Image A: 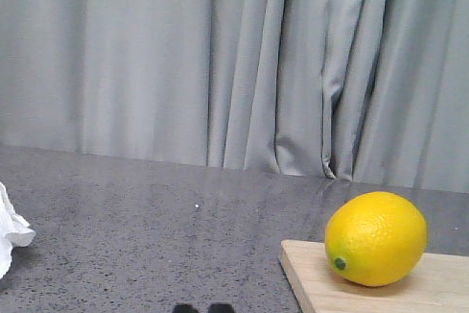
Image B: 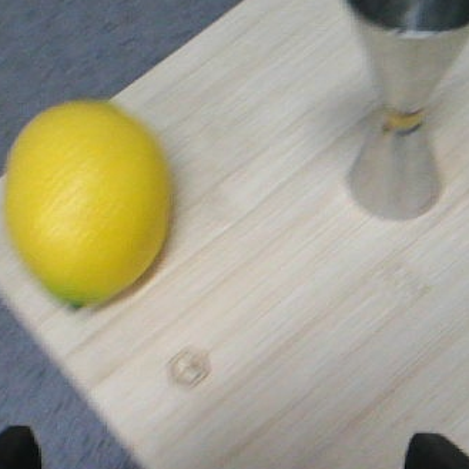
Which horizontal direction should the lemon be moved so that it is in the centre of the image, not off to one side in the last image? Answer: right
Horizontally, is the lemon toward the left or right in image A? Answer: right
